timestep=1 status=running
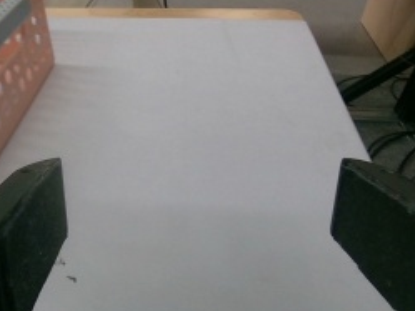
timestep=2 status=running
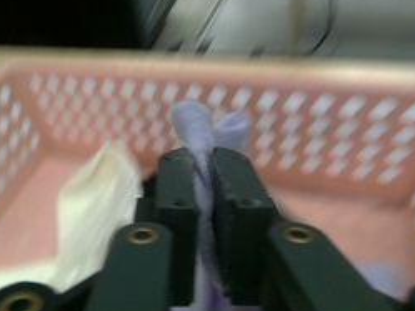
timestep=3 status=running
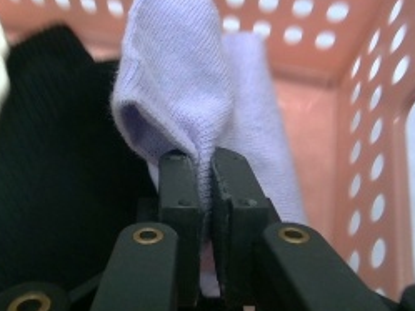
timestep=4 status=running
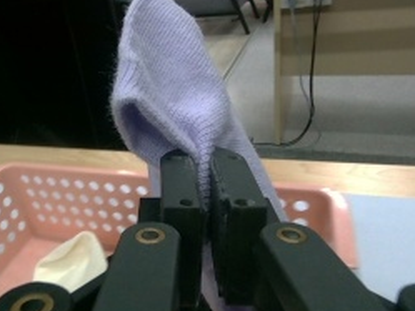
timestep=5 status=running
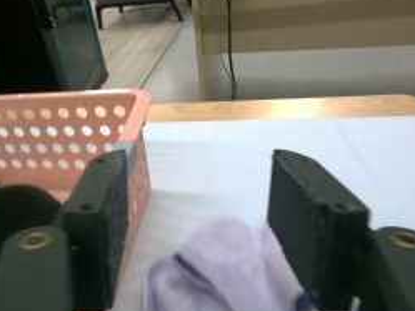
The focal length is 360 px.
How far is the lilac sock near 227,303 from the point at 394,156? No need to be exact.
8 inches
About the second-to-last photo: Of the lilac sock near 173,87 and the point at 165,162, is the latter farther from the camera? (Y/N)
N
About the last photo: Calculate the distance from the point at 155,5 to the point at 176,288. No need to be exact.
151 inches
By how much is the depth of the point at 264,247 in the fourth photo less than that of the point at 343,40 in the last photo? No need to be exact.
53 inches
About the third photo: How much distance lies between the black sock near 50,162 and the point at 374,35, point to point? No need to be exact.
5 inches
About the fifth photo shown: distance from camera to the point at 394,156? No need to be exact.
12 inches
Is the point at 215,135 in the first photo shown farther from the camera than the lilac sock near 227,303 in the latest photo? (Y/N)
Y
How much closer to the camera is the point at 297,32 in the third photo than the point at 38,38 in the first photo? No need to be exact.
4 inches
